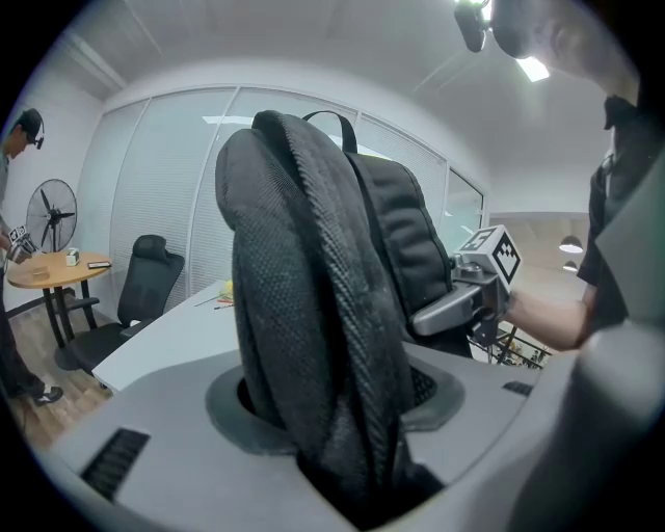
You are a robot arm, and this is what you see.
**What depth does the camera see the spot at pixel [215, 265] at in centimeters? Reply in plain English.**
That's 103.2 centimetres.

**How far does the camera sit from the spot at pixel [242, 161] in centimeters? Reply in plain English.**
It's about 6.2 centimetres away.

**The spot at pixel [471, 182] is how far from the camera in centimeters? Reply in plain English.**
Depth: 150.6 centimetres.

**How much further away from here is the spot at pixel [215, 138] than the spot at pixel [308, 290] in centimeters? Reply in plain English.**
Estimated 78.1 centimetres.

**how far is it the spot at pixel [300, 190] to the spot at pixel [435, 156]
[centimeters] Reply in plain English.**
Looks like 204.0 centimetres.

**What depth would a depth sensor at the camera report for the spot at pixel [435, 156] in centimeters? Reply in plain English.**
About 132.7 centimetres.

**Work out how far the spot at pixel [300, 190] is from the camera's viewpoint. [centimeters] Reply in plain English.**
That's 6.5 centimetres.

